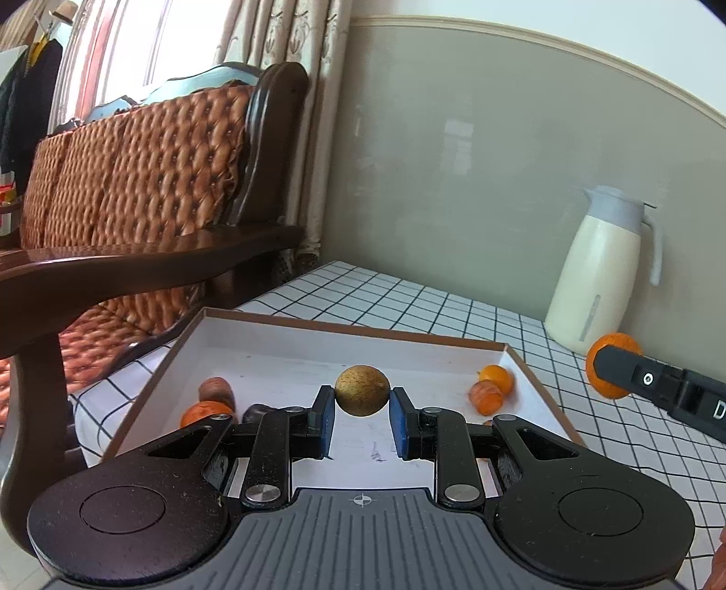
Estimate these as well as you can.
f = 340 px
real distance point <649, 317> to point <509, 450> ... 0.691 metres.
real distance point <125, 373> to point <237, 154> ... 0.426 metres.
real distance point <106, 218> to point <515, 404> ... 0.929 metres.
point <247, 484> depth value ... 0.062 metres.
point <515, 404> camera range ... 0.316 metres.
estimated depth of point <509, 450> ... 0.076 metres.
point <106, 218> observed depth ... 0.649 metres.
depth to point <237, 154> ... 0.522 metres.
